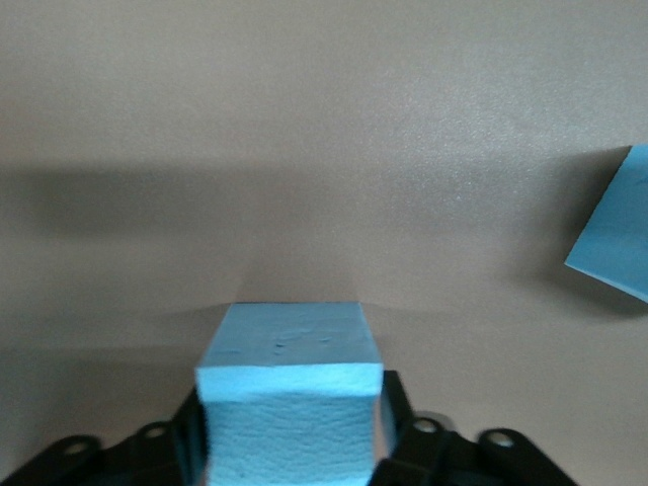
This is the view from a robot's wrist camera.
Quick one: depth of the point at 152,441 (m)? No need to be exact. Its depth is about 0.11 m.
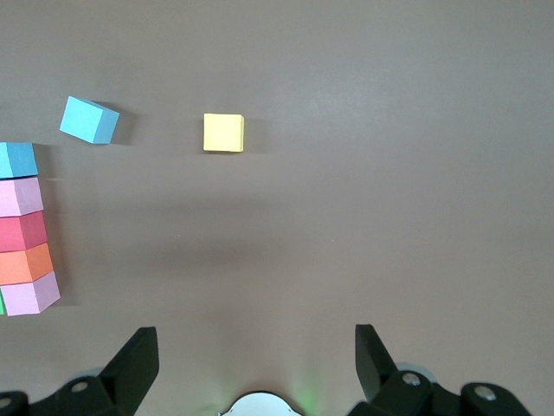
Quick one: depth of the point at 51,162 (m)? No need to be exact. Its depth is about 0.63 m.
